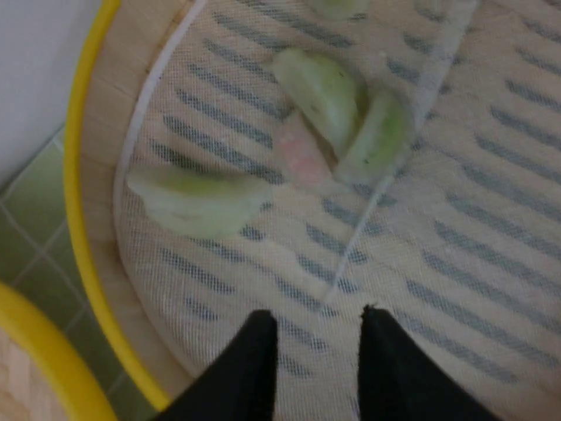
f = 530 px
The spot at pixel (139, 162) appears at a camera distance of 22.9 cm.
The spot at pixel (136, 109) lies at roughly 23.6 cm from the camera.
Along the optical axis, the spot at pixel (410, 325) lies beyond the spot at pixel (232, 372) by 13.1 cm.
